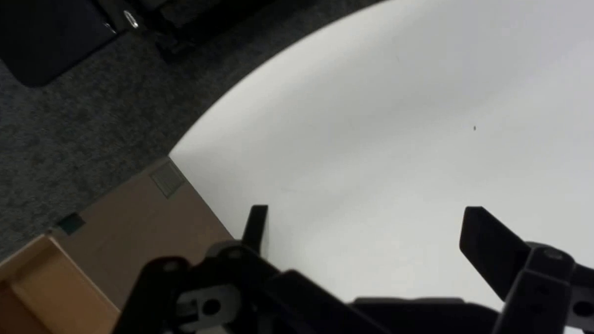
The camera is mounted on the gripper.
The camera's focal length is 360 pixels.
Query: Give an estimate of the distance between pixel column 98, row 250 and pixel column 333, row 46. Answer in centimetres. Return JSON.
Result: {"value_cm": 37.1}
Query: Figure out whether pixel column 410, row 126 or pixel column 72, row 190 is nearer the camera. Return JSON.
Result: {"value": "pixel column 410, row 126"}
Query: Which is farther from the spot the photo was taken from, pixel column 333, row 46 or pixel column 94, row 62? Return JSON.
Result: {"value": "pixel column 94, row 62"}
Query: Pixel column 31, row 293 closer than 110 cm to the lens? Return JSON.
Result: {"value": true}
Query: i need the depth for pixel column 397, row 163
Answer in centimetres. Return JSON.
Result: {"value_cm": 53.6}
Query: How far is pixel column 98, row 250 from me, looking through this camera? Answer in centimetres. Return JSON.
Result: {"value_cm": 33.2}
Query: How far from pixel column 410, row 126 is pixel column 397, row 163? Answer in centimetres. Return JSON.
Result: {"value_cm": 5.7}
